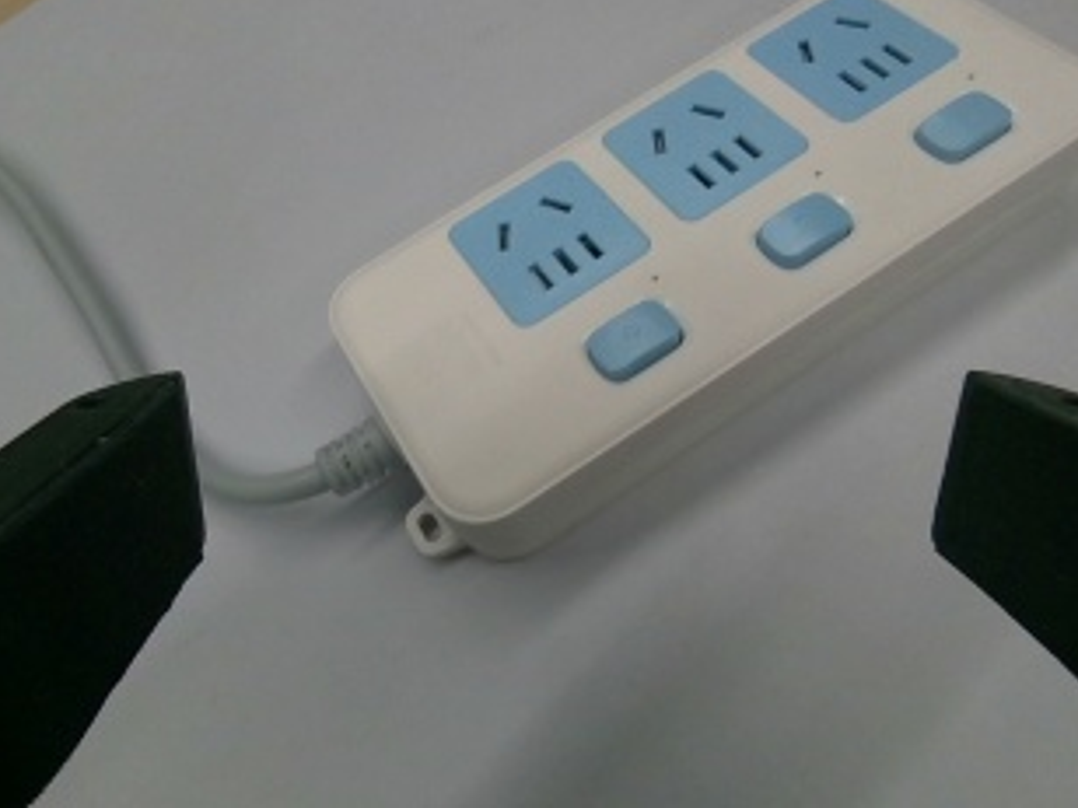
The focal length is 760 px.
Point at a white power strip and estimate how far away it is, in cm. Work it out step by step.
Pixel: (722, 246)
Edges: (397, 441), (1019, 25)
Apparent size = sqrt((1019 - 397)**2 + (441 - 25)**2) = 748 px
Real size ~ 16.3 cm
Depth = focal length * real size / apparent size = 760 * 16.3 / 748 = 16.6 cm
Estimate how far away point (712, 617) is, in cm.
15.3
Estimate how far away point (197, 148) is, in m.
0.249
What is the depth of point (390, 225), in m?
0.217
